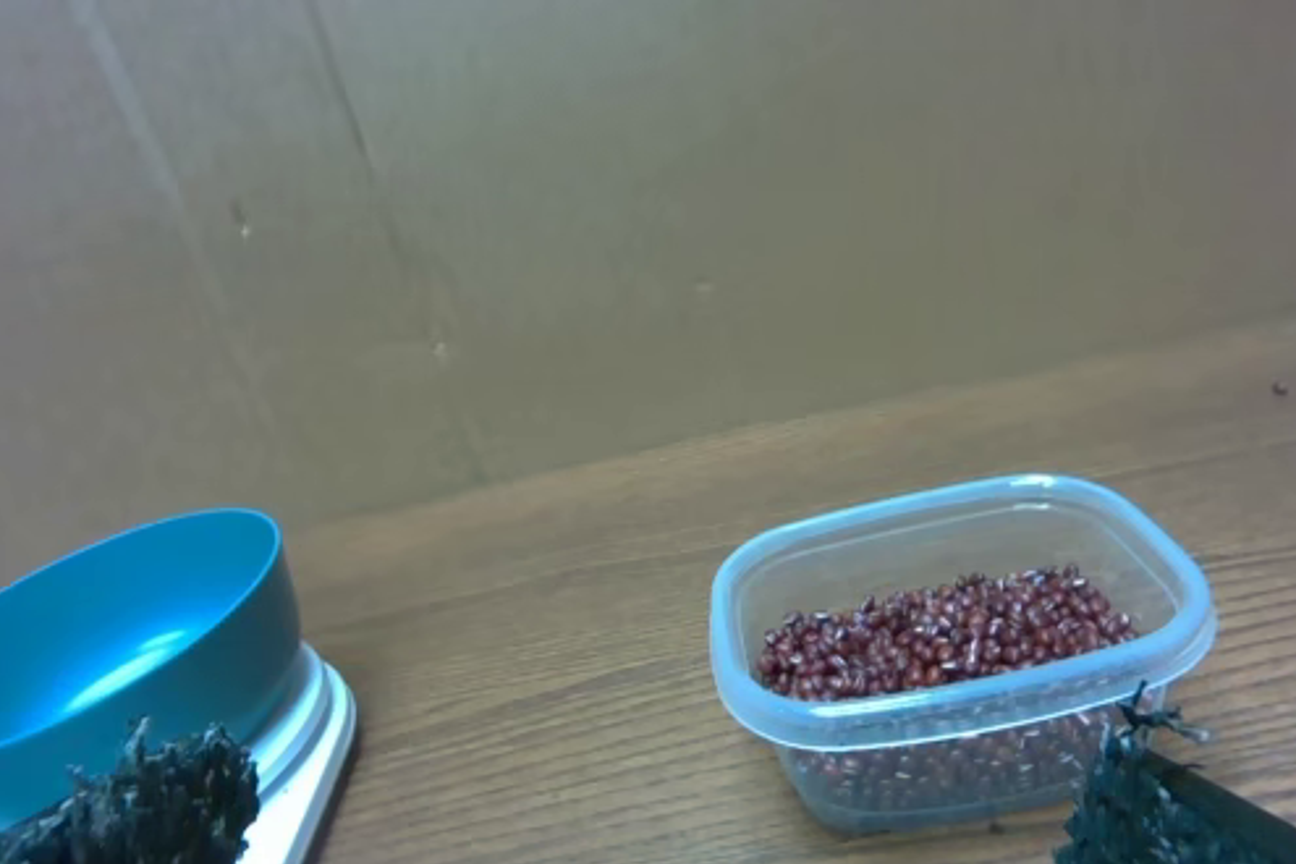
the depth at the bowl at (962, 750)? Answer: 26.2 cm
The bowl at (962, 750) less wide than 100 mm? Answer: no
